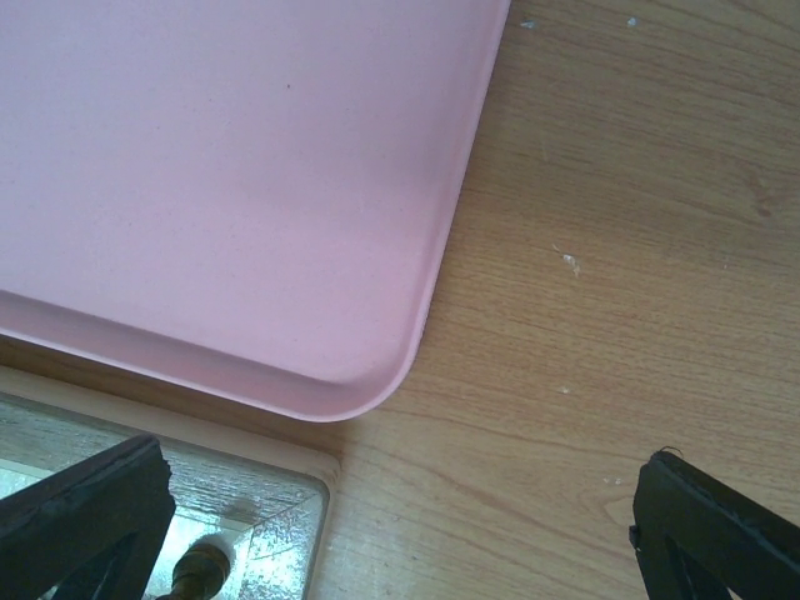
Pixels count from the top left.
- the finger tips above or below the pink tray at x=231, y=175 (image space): below
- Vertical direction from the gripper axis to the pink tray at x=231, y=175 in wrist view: up
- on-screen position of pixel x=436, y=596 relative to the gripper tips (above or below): below
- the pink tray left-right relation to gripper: left
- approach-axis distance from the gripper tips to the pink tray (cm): 10.8
